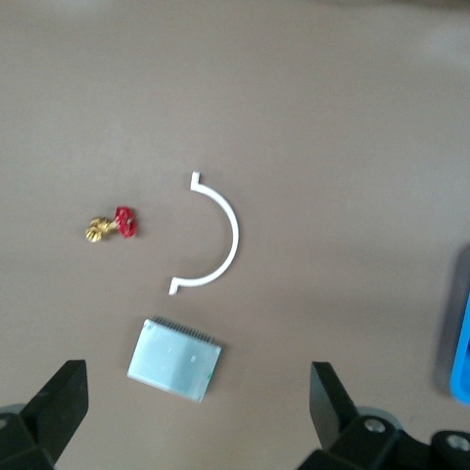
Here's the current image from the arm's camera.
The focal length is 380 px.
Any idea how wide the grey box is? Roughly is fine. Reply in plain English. I'd estimate 5 in.
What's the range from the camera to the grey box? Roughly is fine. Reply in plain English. I'd say 24 in.
